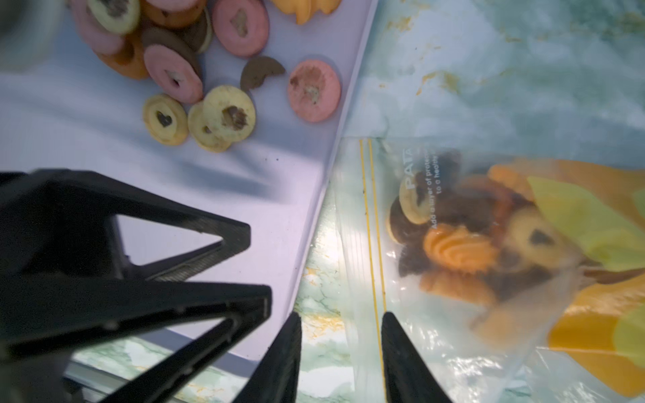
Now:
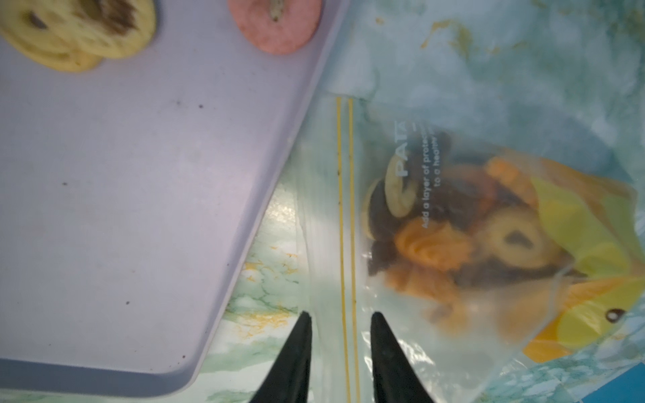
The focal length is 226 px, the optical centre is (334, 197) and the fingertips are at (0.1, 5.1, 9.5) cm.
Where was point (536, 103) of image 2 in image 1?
[544, 112]
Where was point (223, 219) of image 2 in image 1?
[291, 233]
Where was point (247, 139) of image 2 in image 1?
[303, 177]
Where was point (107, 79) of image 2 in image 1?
[233, 152]
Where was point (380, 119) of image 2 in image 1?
[395, 149]
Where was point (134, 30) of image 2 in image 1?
[246, 125]
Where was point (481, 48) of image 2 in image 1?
[469, 83]
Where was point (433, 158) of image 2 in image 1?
[434, 172]
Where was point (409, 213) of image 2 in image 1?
[427, 218]
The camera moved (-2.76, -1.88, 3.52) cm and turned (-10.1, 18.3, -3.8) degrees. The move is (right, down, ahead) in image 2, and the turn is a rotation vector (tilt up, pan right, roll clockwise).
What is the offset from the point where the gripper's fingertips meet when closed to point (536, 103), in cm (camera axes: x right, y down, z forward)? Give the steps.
In image 1: (544, 112)
Lens distortion: small
With the camera's turn undone = (544, 112) rotated by (10.1, -18.3, 3.8) degrees = (452, 97)
Shift in x = 452 - 536 = -84 px
Pixels from centre = 452 - 334 = 118 px
Depth = (focal length × move right - pixels from centre × move ahead) / shift = (226 × (-2.76) - 118 × 3.52) / (-84) = (-623.76 - 415.36) / (-84) = -1039.12 / (-84) = 12.4 cm
Right of the camera ≈ 11.1 cm
Down from the camera ≈ -4.9 cm
Offset = (right, down, depth) - fingertips = (11.1, -4.9, 12.4) - (0.1, 5.1, 9.5) = (11.0, -10.0, 2.9) cm
Would the fingertips close on that exact spot? no
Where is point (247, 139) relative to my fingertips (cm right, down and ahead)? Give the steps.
In image 1: (303, 177)
Lens distortion: small
With the camera's turn undone = (303, 177) rotated by (10.1, -18.3, 3.8) degrees = (224, 126)
Shift in x = 224 - 247 = -23 px
Pixels from centre = 224 - 334 = -110 px
Depth = (focal length × move right - pixels from centre × move ahead) / shift = (226 × (-2.76) - (-110) × 3.52) / (-23) = (-623.76 - (-387.2)) / (-23) = -236.56 / (-23) = 10.3 cm
Right of the camera = (x - centre x) × depth / focal length = (247 - 334) × 10.3 / 226 = -4.0 cm
Down from the camera = (y - centre y) × depth / focal length = (139 - 197) × 10.3 / 226 = -2.6 cm
Offset = (right, down, depth) - fingertips = (-4.0, -2.6, 10.3) - (0.1, 5.1, 9.5) = (-4.1, -7.7, 0.8) cm
Would the fingertips close on that exact spot? no
